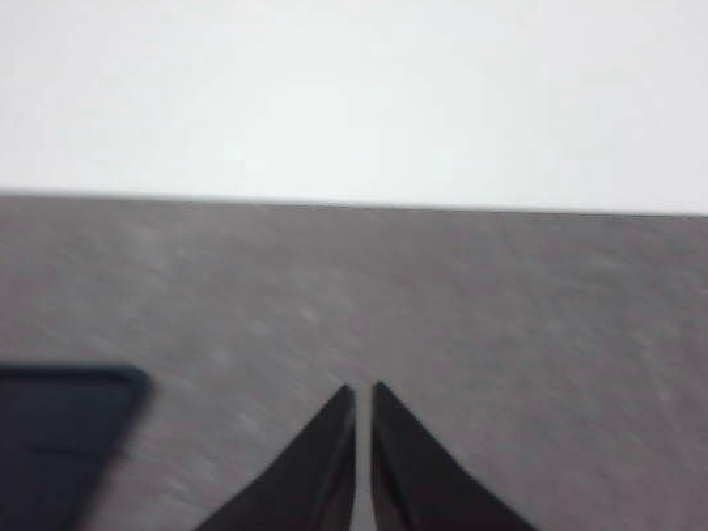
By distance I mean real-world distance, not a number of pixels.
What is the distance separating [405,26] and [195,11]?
0.772 ft

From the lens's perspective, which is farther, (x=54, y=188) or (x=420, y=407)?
(x=54, y=188)

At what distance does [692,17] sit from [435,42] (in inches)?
11.38

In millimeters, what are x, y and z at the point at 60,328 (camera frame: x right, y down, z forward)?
(-237, 51, 482)

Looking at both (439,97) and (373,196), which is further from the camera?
(373,196)

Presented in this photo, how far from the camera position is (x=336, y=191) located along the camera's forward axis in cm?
75.4

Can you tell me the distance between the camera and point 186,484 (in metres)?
0.344

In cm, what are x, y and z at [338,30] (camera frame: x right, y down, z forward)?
(-1.8, -26.7, 67.1)

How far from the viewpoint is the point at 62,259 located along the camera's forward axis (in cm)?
59.0

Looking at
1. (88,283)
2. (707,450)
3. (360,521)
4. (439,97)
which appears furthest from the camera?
(439,97)

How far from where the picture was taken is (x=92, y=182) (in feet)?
2.470

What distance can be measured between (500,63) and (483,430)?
459 millimetres

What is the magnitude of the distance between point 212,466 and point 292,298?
0.207 meters

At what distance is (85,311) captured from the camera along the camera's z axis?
0.506 m

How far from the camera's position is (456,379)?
44.2 cm

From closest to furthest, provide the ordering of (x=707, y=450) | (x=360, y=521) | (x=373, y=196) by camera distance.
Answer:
1. (x=360, y=521)
2. (x=707, y=450)
3. (x=373, y=196)

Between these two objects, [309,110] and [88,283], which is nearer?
[88,283]

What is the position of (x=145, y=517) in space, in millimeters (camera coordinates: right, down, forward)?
(-113, 137, 323)

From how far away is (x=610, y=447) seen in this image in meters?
0.385

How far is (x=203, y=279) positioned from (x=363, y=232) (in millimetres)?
200

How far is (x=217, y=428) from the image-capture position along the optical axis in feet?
1.270

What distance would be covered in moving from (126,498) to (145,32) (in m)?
0.534

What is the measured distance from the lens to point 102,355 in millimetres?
453
